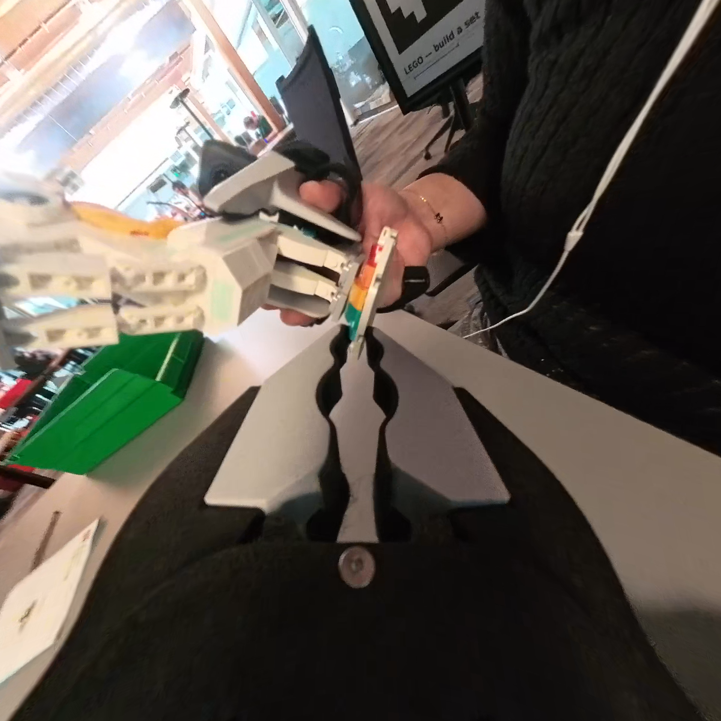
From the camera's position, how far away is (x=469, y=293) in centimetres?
139.4

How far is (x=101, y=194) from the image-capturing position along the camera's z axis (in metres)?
4.673

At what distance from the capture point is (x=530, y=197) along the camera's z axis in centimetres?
19.7

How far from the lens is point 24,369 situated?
3.319 meters

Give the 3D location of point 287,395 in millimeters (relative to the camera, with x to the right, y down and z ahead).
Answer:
(-22, 11, 92)

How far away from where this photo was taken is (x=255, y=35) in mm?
4832

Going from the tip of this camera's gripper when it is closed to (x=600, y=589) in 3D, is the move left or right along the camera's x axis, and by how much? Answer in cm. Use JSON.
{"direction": "right", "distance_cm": 4.0}

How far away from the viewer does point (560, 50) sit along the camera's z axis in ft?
0.542

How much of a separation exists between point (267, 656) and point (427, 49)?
0.865 m

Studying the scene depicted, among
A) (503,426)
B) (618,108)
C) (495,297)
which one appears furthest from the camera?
(495,297)

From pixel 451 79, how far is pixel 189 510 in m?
0.848

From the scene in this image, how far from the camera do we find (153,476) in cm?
38.8

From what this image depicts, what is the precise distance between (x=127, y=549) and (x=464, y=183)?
29.7cm

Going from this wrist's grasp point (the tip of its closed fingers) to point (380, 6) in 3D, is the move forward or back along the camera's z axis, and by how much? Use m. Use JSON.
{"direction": "forward", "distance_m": 0.416}

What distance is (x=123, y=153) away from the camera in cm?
469.8

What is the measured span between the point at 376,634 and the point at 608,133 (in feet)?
0.723

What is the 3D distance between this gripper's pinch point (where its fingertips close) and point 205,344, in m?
0.528

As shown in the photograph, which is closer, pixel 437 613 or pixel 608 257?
pixel 437 613

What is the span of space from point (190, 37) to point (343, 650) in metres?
7.002

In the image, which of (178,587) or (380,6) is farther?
(380,6)

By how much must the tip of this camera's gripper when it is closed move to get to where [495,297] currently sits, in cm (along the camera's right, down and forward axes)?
(13.6, -4.8, 15.3)

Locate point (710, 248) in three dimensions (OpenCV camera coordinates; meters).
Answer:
(0.154, -0.049, 0.134)

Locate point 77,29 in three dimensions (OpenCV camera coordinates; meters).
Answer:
(-3.418, -3.994, 3.649)

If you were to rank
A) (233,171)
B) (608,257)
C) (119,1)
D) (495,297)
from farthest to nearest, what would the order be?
(119,1) → (495,297) → (233,171) → (608,257)

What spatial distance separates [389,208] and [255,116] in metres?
6.299

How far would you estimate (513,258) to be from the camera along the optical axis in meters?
0.252

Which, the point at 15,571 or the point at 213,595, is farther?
the point at 15,571
